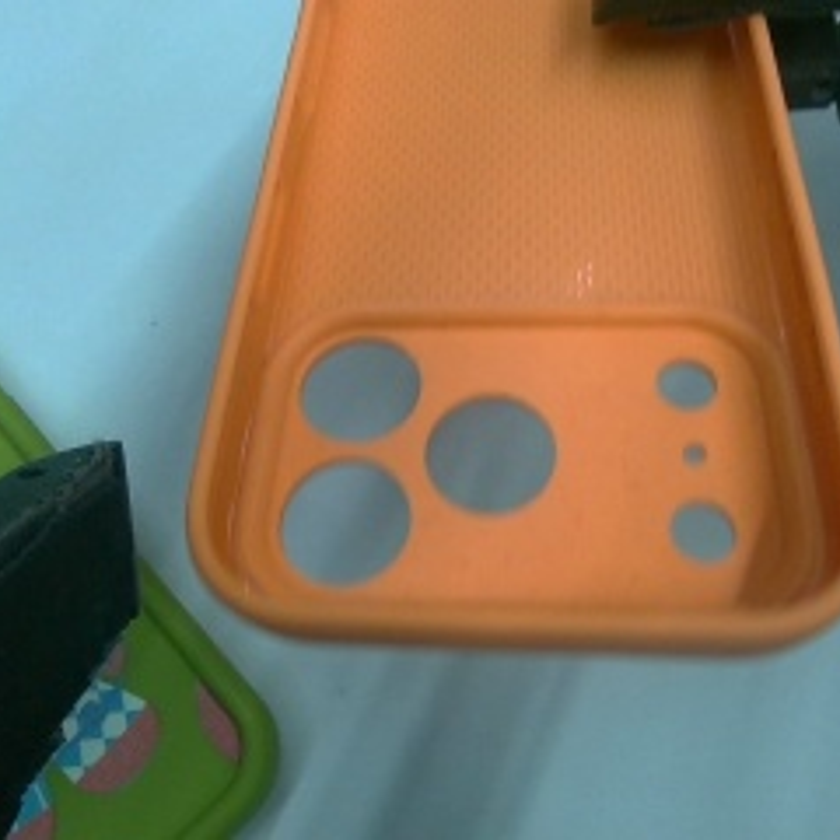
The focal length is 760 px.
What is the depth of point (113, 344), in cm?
19.5
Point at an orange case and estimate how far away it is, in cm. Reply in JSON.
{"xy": [533, 218], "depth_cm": 11.7}
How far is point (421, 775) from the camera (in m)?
0.160
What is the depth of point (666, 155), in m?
0.122
